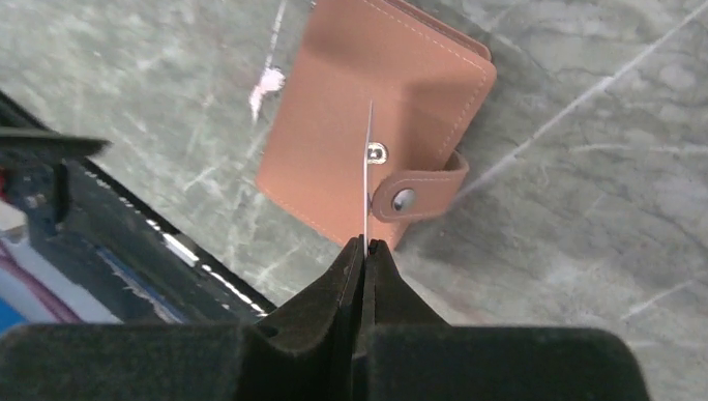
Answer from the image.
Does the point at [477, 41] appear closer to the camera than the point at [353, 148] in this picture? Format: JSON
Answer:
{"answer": true}
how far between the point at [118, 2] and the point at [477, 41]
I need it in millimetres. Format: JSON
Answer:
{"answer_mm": 208}
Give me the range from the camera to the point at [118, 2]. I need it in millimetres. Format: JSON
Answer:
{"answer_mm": 256}
